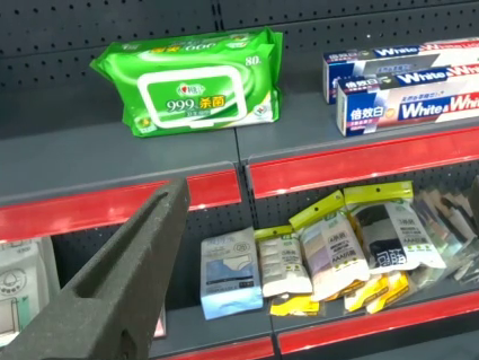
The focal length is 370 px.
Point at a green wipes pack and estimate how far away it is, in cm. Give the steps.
Position in the image: (195, 82)
Endpoints: (119, 91), (277, 74)
Apparent size = √((277 - 119)² + (91 - 74)²) = 159 px
Real size ≈ 18.2 cm
Distance from the camera = focal length · real size / apparent size = 370 · 18.2 / 159 = 42.4 cm
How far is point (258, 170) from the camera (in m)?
0.423
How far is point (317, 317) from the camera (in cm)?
72.5
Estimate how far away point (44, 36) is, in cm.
55.5
